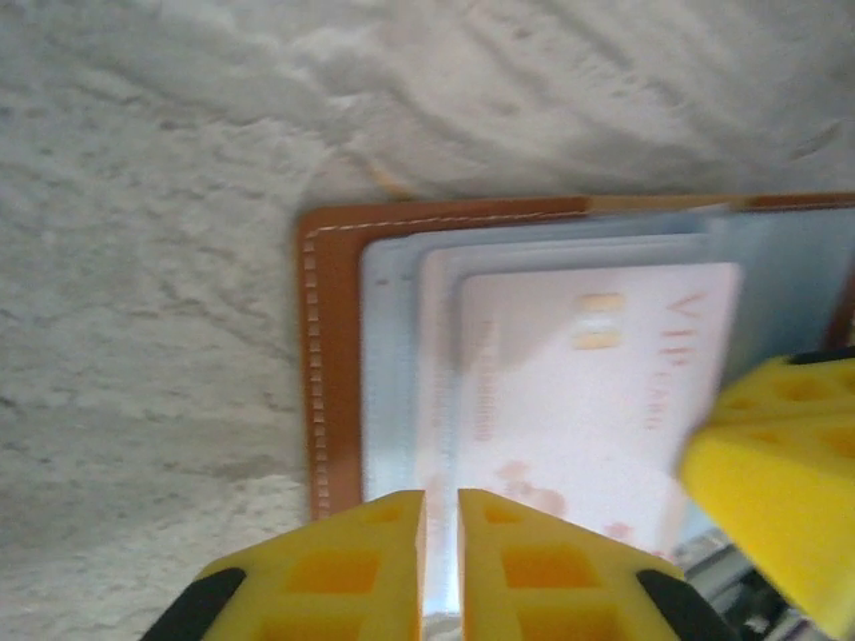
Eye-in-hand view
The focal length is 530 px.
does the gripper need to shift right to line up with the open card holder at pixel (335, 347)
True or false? False.
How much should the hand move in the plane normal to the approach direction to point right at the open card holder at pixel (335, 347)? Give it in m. 0.019 metres left, 0.027 metres up.
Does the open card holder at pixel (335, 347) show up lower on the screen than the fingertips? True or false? False.
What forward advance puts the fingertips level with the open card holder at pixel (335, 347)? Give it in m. 0.013 metres.
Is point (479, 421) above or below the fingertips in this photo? Above.
